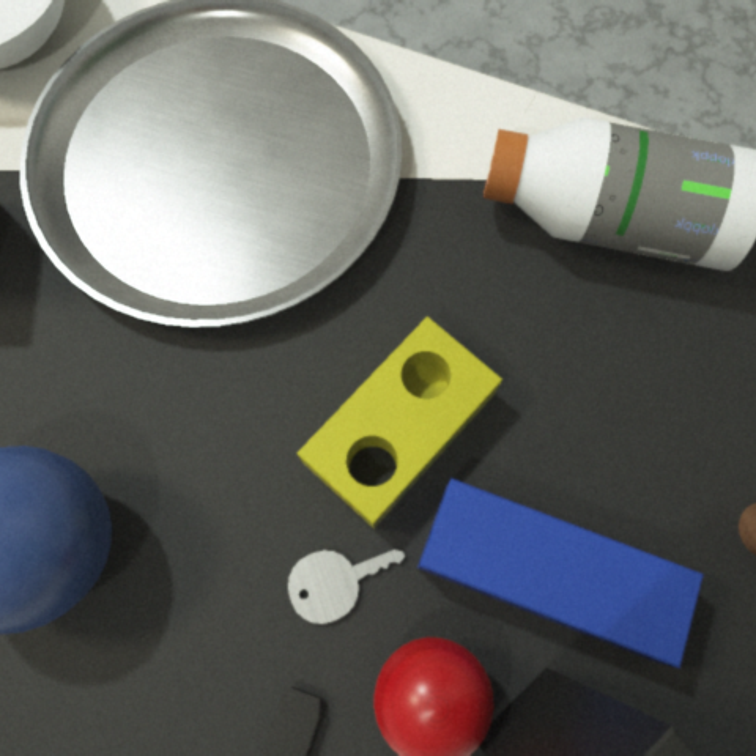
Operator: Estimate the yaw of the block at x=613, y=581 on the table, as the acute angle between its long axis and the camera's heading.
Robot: About 67 deg.
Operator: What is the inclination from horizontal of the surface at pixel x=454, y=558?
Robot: About 0 deg.
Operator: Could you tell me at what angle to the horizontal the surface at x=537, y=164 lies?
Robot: About 37 deg.
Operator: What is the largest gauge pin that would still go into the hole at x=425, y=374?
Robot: About 2.0 centimeters.
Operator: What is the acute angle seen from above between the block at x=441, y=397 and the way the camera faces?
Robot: About 44 deg.
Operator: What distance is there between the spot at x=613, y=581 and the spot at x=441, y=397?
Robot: About 9.4 centimeters.
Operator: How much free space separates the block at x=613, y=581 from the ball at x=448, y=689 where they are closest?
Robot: About 2.1 centimeters.
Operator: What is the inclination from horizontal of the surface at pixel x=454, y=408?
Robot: About 0 deg.
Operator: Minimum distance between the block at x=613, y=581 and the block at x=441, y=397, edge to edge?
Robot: About 1.1 centimeters.
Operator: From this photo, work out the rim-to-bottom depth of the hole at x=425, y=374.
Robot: About 1.8 centimeters.
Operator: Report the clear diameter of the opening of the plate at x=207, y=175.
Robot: About 16.9 centimeters.
